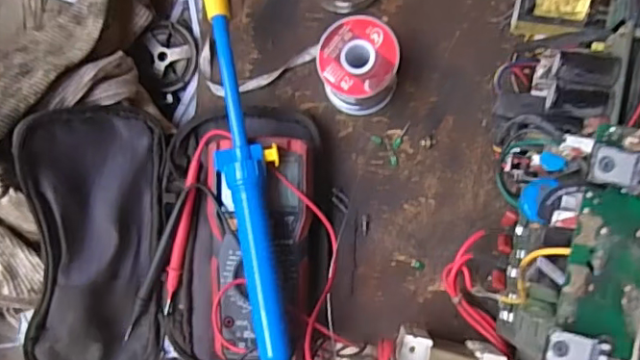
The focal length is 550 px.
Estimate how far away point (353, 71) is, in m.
0.436
